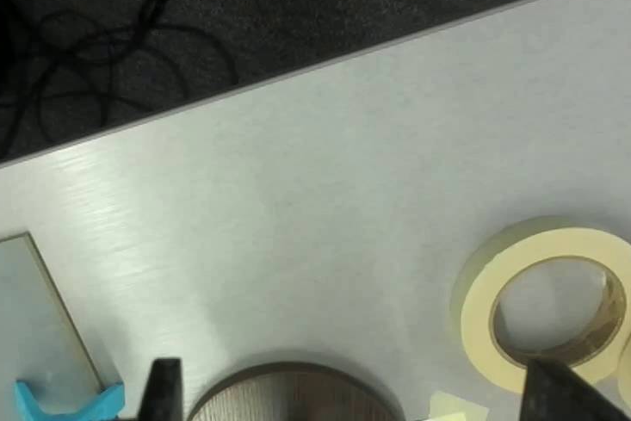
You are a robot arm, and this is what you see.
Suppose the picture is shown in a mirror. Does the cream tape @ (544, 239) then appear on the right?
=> no
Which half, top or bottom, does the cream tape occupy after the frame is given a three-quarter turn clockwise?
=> top
